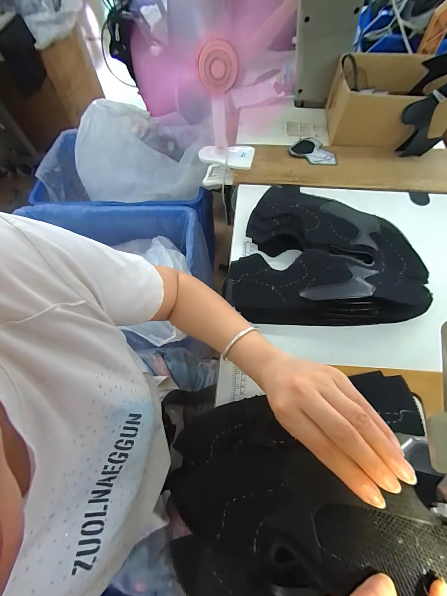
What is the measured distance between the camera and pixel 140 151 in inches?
33.83

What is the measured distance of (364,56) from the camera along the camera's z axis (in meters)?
0.681

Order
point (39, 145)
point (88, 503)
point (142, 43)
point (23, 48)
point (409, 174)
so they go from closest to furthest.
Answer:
point (88, 503), point (409, 174), point (142, 43), point (23, 48), point (39, 145)

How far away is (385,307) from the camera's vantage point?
1.297ft

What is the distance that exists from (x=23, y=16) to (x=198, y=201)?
1.463 m

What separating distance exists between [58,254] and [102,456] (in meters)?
0.201

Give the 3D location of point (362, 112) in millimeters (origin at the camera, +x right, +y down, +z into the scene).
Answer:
(328, -437, 613)

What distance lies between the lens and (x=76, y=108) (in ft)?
5.530

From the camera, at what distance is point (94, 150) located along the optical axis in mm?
869

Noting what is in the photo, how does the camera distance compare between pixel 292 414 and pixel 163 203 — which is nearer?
pixel 292 414

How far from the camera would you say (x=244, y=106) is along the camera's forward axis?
813 millimetres

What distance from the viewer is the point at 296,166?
0.647 m

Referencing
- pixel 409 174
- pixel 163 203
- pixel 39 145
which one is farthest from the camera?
pixel 39 145

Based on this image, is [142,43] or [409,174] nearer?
[409,174]

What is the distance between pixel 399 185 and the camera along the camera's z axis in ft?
1.963

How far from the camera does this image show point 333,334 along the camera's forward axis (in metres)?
0.449

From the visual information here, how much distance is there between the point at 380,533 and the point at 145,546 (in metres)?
0.462

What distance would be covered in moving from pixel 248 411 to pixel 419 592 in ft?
0.749

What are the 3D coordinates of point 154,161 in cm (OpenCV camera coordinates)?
(-22.7, -45.2, 85.9)

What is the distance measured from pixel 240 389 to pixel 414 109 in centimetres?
71.6

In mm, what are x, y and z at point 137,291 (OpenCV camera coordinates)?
(-103, -8, 312)

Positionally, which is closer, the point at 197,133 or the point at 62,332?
the point at 62,332

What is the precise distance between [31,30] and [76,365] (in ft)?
6.575
